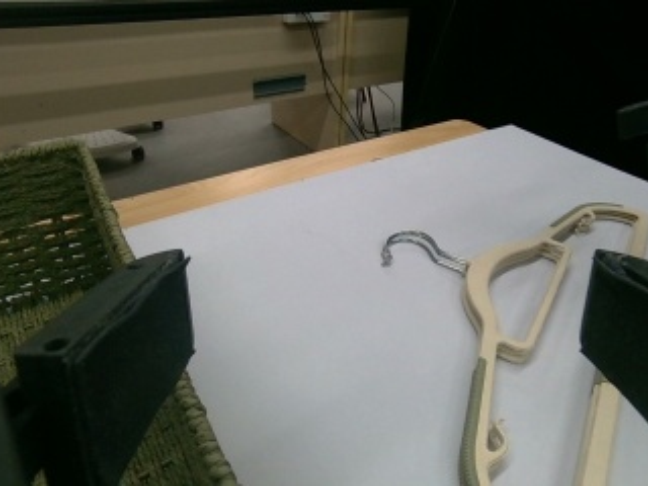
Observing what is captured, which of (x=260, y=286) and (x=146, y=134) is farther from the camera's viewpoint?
(x=146, y=134)

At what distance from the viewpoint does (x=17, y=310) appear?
32.9cm

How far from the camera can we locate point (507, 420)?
27.2 centimetres

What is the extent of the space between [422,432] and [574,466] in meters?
0.09

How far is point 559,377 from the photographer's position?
298mm

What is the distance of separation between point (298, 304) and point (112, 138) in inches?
67.71

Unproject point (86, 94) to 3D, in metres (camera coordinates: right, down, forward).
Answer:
(-0.681, -0.427, 1.271)

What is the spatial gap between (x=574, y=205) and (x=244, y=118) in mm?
2003

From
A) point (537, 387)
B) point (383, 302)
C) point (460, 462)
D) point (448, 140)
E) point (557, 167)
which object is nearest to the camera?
point (460, 462)

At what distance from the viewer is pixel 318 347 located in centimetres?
31.5

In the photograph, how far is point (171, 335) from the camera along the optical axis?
3.31 inches

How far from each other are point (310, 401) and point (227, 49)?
138.0cm

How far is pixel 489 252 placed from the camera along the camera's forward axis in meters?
0.41

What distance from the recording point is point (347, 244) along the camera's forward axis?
0.42m

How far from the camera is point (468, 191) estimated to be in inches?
20.22

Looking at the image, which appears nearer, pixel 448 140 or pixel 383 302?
pixel 383 302

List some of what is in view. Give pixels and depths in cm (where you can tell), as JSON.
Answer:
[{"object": "basket", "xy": [3, 231], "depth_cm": 30.5}, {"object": "hanger", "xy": [517, 304]}]

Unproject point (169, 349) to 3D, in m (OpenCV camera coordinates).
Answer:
(-0.029, 0.020, 0.084)
